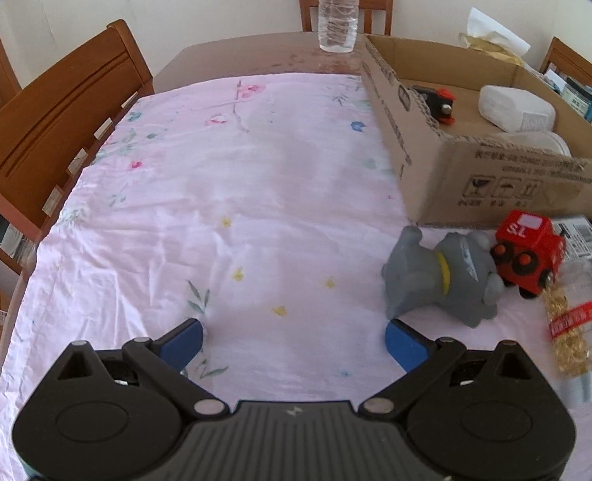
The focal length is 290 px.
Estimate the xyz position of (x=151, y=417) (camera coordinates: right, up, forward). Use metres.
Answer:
(-0.033, -0.040, 0.051)

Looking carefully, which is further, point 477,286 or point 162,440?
point 477,286

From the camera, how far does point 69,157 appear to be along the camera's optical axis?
0.32m

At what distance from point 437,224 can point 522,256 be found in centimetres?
6.7

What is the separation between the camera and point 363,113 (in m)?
0.28

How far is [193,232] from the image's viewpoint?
19.1cm

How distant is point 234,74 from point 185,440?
43.7 cm

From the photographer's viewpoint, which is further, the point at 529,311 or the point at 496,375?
the point at 529,311

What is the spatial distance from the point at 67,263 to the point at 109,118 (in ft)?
1.08

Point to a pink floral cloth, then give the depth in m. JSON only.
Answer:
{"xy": [219, 210], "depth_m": 0.201}

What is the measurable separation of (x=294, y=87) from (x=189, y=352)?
0.31 metres

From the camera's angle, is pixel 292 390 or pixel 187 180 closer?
pixel 292 390

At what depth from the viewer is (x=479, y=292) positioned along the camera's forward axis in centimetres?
12.6

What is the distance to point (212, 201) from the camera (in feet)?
0.68

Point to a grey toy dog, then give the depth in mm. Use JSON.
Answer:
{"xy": [440, 275], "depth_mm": 129}

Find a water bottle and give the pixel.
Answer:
(336, 21)

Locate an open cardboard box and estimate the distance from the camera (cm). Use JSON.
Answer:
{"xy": [491, 172], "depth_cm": 14.3}

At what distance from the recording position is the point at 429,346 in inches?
3.68

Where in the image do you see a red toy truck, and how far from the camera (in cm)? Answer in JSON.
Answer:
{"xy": [530, 253], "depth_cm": 13.1}

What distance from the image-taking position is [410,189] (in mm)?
182

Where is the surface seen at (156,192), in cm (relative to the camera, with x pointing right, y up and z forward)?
(-11.6, 4.1, 21.9)

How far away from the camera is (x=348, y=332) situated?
15.0 cm
